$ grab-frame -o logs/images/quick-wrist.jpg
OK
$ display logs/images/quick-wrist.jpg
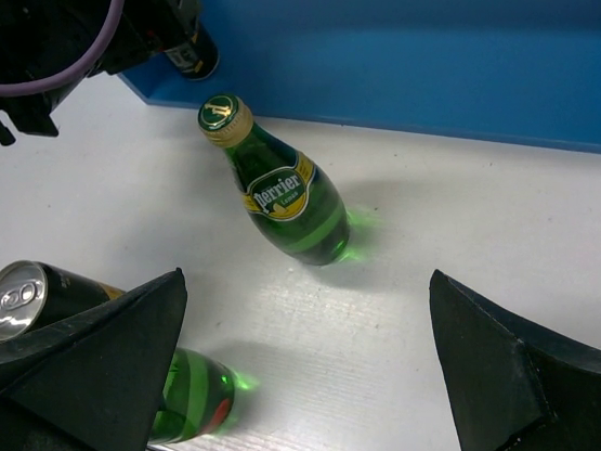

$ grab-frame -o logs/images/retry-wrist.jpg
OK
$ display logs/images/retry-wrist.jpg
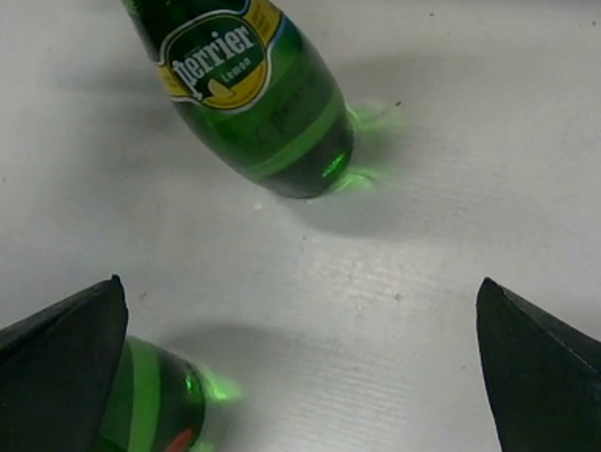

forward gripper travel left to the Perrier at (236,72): 11 centimetres
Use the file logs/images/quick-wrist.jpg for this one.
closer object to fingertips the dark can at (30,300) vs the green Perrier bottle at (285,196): The green Perrier bottle
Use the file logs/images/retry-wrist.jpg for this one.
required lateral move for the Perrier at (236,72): Left
